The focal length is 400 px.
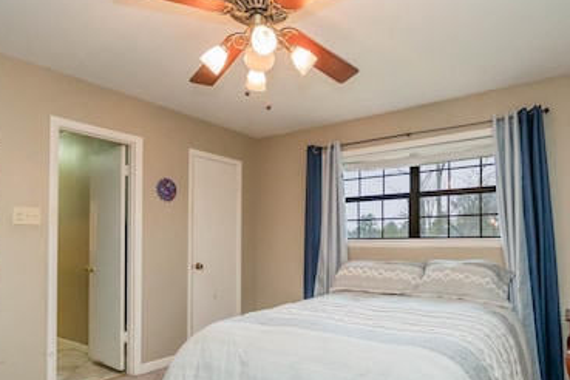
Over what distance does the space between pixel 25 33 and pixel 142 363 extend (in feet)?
8.44

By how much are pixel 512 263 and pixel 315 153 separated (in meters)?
2.12

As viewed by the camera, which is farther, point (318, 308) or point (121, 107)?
point (121, 107)

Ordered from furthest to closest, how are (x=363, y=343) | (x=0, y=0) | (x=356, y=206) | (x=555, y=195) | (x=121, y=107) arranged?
(x=356, y=206), (x=121, y=107), (x=555, y=195), (x=0, y=0), (x=363, y=343)

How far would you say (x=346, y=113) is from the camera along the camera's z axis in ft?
13.0

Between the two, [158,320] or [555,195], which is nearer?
[555,195]

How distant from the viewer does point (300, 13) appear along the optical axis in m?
2.35

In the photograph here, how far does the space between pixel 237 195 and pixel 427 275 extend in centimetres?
229

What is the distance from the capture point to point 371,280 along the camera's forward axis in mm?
3278

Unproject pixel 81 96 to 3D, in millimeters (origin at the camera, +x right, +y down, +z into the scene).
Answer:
(-1567, -690, 3241)

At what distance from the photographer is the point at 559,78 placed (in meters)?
3.08

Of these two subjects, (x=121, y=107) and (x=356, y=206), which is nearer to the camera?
(x=121, y=107)

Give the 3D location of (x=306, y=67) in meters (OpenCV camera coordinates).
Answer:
(0.11, -0.60, 2.12)

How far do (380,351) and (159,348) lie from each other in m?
2.58

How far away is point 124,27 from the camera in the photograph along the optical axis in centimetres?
252

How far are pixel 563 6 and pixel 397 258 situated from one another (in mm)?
2197

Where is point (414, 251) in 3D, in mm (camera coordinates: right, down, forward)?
(1201, 578, 3567)

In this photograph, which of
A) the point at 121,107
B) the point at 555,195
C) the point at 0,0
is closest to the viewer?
the point at 0,0

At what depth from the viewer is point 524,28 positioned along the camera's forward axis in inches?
96.9

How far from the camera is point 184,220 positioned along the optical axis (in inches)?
153

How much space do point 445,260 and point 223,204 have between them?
7.63 ft

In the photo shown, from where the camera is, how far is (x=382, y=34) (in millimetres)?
2557

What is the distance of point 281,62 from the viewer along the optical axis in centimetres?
296
